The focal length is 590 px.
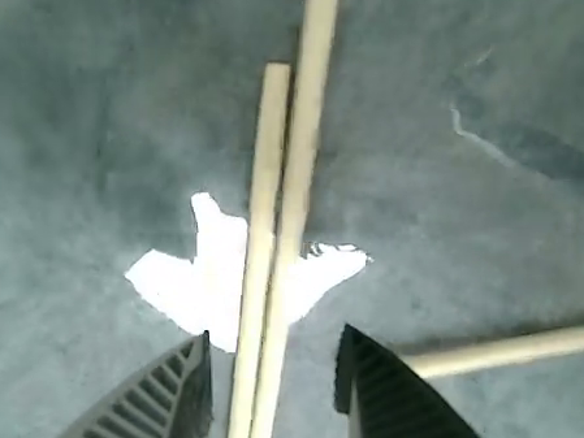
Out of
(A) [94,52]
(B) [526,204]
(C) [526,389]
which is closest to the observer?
(A) [94,52]

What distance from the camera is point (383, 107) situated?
130 mm

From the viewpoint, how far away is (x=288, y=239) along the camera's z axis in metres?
0.139

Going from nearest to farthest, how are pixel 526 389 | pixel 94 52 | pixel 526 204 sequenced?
pixel 94 52 → pixel 526 204 → pixel 526 389

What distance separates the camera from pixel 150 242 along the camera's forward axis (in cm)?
13.4

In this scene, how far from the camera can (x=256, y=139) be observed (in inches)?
5.06

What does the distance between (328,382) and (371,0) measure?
0.095m

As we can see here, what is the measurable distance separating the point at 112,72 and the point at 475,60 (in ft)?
0.248

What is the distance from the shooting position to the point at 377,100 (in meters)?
0.129

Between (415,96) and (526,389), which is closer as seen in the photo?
(415,96)

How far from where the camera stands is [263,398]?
15.7 cm

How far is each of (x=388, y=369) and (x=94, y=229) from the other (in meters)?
0.071

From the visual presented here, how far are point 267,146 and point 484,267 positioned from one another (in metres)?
0.064

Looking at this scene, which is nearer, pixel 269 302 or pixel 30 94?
pixel 30 94

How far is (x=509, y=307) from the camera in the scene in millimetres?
157

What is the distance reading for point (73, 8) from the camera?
0.113 m

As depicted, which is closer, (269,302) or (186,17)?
(186,17)

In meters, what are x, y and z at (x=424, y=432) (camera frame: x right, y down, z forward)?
(0.021, 0.034, 0.094)

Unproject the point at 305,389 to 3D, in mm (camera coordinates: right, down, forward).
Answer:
(4, 46, 158)

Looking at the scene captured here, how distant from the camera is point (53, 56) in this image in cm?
11.6

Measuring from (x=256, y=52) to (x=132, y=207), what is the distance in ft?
0.141

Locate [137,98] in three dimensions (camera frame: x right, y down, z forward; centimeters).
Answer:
(-3.2, -2.5, 12.1)

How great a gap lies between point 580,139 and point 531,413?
8.2 centimetres
